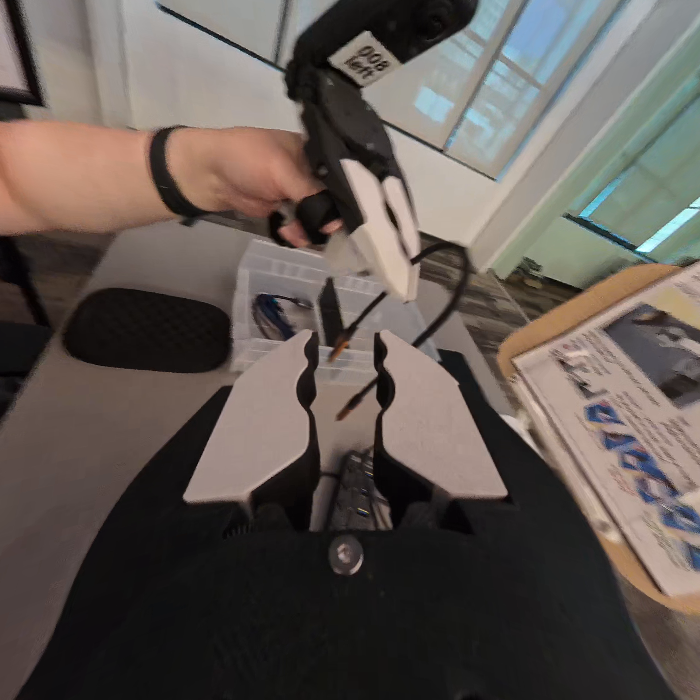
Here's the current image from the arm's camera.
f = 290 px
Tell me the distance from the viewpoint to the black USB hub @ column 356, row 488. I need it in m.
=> 0.353 m.
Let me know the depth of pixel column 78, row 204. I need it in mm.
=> 256 mm.
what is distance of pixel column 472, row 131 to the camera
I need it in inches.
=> 103.6 in.
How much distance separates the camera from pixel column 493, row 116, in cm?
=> 257.3 cm.
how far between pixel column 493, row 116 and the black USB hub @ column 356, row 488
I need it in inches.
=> 132.7 in.
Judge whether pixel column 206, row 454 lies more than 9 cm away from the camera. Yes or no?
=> No.
